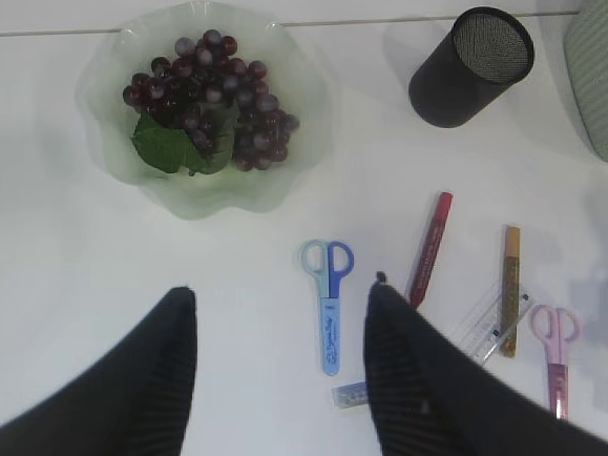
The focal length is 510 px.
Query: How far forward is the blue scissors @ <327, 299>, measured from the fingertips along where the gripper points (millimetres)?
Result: 316
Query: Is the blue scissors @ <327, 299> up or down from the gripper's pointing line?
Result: down
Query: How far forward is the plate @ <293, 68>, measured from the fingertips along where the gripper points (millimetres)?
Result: 416
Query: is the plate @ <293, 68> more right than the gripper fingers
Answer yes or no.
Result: Yes
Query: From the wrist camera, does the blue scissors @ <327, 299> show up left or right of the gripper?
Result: right
